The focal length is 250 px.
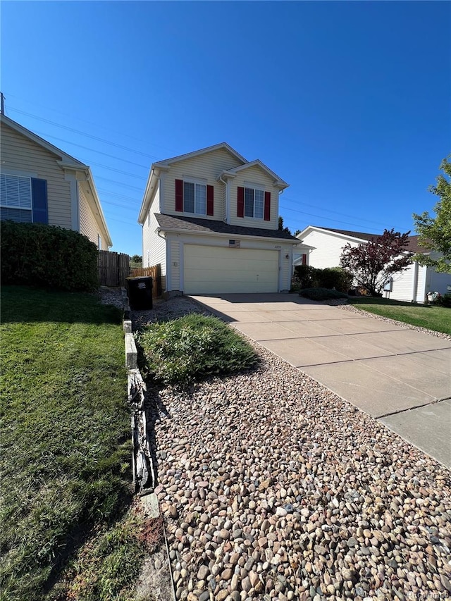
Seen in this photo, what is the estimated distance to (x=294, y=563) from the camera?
147cm

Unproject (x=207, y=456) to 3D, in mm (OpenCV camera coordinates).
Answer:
(-161, 1391, 2266)

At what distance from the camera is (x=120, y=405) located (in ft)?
8.95

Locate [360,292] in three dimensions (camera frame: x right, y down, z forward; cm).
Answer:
(875, -50, 1645)

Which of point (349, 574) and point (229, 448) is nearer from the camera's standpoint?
point (349, 574)

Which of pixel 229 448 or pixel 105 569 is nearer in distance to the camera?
pixel 105 569

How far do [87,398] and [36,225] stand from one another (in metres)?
7.21

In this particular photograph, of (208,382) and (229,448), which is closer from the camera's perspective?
(229,448)

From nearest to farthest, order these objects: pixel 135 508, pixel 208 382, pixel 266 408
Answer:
pixel 135 508, pixel 266 408, pixel 208 382

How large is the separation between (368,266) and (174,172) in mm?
11752

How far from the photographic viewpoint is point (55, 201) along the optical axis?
9242 mm

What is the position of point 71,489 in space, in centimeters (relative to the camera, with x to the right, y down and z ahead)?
(-108, 132, 178)

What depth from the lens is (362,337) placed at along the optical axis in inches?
249

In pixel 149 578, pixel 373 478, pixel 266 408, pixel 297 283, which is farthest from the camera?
pixel 297 283

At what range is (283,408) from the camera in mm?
3031

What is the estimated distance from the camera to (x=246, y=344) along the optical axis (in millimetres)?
4762

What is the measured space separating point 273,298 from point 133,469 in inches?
392

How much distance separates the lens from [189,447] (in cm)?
237

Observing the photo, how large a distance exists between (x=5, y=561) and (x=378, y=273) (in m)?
18.4

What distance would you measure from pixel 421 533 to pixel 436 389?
2679 millimetres

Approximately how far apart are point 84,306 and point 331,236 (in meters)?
20.2

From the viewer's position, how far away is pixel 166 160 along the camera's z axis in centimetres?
1198

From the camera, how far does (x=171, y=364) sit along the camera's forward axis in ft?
11.9
